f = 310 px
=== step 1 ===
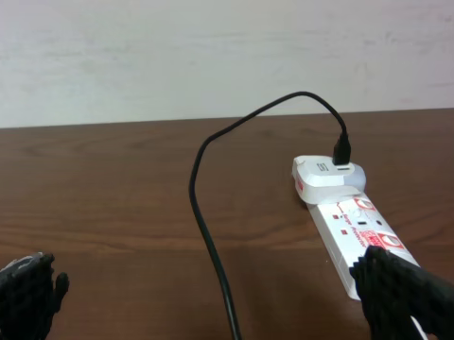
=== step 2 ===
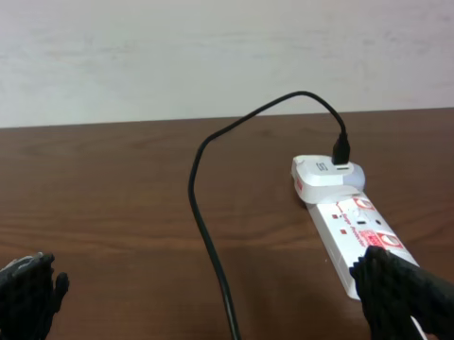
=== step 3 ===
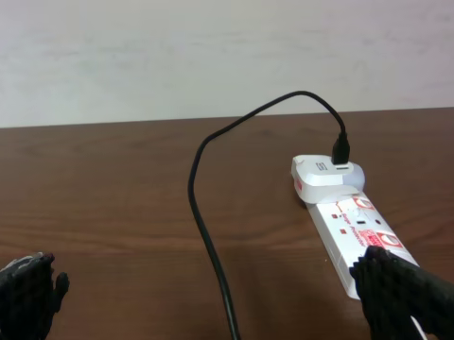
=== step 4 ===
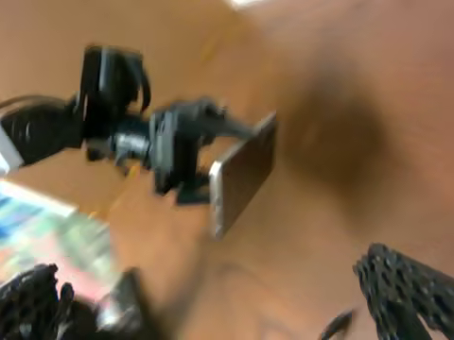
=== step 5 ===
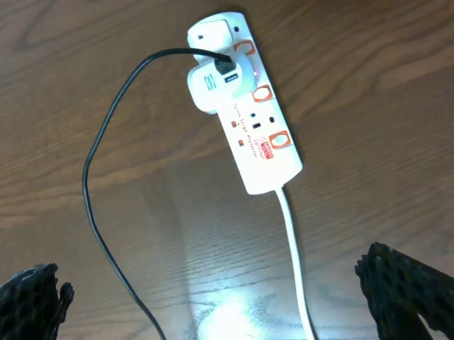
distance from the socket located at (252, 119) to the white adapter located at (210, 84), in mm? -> 62 millimeters
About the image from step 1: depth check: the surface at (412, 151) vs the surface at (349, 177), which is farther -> The surface at (412, 151)
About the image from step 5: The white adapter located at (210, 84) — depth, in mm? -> 313 millimeters
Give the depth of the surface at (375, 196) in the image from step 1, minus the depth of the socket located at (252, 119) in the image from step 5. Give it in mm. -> 59 millimeters
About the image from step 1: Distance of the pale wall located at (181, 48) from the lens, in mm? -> 552 millimeters
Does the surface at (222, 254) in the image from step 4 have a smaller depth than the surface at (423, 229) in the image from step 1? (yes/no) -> No
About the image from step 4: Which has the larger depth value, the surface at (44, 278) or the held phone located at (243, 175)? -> The held phone located at (243, 175)
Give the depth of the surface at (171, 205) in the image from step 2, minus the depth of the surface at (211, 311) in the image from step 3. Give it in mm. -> 123 millimeters
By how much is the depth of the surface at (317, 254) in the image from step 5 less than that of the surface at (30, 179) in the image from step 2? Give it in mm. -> 77 millimeters
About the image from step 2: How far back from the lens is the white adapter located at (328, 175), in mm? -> 338 millimeters
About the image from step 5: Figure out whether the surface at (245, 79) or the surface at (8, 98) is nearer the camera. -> The surface at (245, 79)
